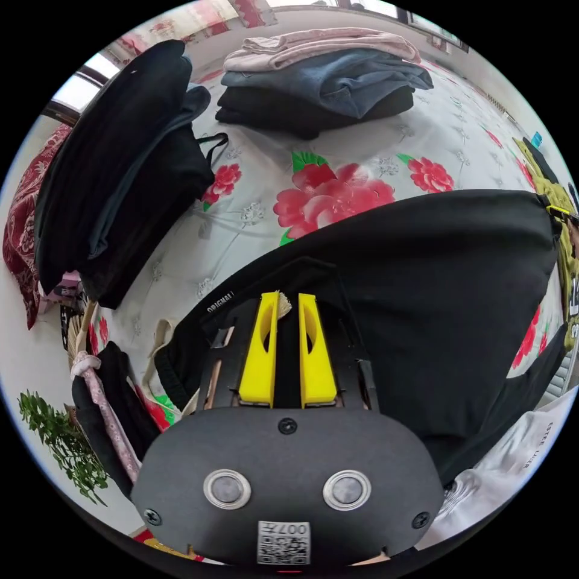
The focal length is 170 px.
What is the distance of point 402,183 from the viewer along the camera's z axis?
16.6 centimetres

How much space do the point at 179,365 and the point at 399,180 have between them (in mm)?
377

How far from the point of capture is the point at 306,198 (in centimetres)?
18.9

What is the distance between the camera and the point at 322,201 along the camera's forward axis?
18.5 centimetres

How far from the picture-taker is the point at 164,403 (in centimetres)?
20.5

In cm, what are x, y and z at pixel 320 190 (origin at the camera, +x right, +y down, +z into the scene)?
(3.6, -12.7, 18.7)

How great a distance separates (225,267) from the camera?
20.3 centimetres

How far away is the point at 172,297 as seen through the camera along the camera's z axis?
0.717 ft

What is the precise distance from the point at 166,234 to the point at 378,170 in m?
0.341

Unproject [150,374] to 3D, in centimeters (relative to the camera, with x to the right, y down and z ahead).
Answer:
(-24.4, 14.0, 21.0)

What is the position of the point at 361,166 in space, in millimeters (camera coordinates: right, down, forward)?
(93, -169, 178)

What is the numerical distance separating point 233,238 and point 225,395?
190 millimetres

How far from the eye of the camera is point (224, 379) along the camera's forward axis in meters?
0.064

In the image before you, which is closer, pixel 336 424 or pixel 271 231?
pixel 336 424

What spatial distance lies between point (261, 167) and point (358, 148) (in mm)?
146

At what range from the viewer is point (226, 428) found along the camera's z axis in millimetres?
43

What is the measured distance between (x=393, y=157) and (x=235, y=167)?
0.240m

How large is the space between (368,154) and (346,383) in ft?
0.895

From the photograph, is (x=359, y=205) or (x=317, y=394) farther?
(x=359, y=205)

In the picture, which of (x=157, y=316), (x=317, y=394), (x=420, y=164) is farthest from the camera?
(x=157, y=316)

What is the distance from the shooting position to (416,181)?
16.1 cm

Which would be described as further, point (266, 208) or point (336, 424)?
point (266, 208)

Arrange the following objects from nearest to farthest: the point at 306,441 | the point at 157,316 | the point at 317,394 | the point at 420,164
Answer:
the point at 306,441, the point at 317,394, the point at 420,164, the point at 157,316
